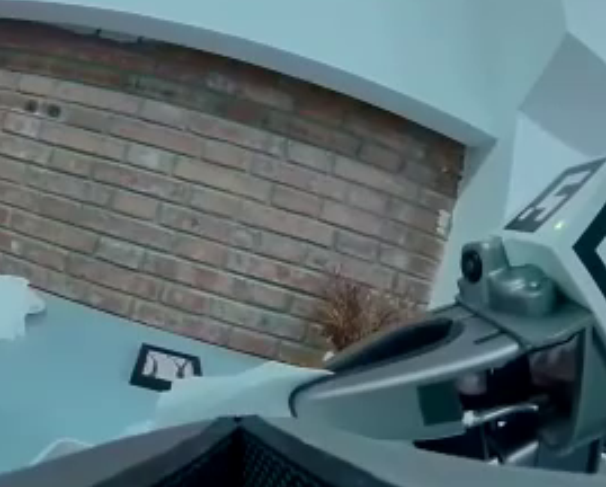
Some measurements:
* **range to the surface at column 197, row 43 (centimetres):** 69.4
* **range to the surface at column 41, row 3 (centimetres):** 55.2
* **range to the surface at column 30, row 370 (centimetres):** 33.3
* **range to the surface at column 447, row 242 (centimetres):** 90.7
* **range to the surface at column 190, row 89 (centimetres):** 75.6
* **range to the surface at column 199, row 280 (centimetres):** 75.4
